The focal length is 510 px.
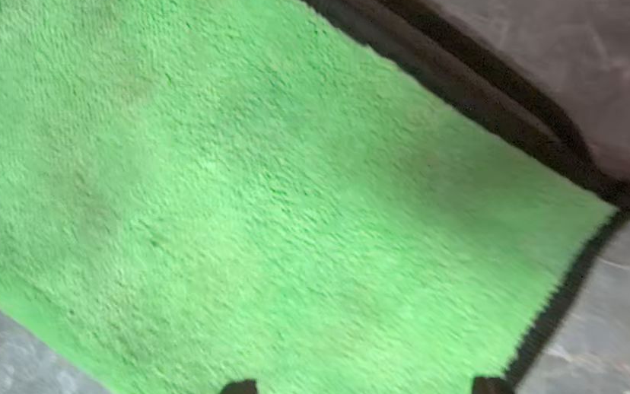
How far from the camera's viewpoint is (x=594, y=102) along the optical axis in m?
0.153

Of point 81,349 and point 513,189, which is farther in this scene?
point 81,349

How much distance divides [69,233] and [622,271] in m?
0.188

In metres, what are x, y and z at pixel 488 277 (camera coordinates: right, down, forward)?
(0.058, 0.024, 0.170)

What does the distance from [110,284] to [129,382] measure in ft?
0.111

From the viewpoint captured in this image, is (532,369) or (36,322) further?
(36,322)

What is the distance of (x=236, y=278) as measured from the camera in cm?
18.3

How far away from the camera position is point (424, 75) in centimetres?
16.0

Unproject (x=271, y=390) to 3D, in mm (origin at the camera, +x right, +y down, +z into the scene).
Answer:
(-14, 61, 190)

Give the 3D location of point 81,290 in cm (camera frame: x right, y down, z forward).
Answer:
(-8.2, 2.9, 19.5)

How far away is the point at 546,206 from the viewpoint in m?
0.162

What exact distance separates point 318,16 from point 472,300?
10.1cm

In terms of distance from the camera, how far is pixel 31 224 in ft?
0.633

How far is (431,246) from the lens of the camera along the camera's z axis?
0.560ft

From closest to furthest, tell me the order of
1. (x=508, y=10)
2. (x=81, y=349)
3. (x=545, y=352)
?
(x=508, y=10)
(x=545, y=352)
(x=81, y=349)

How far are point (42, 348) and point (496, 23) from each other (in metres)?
0.191

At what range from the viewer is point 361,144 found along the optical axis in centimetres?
16.8

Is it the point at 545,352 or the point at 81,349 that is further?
the point at 81,349

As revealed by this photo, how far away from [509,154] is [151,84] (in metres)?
0.121

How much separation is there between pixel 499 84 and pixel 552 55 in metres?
0.019

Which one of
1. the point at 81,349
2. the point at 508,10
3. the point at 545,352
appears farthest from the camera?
the point at 81,349

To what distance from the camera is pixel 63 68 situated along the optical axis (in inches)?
7.06

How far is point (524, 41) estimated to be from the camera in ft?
0.503
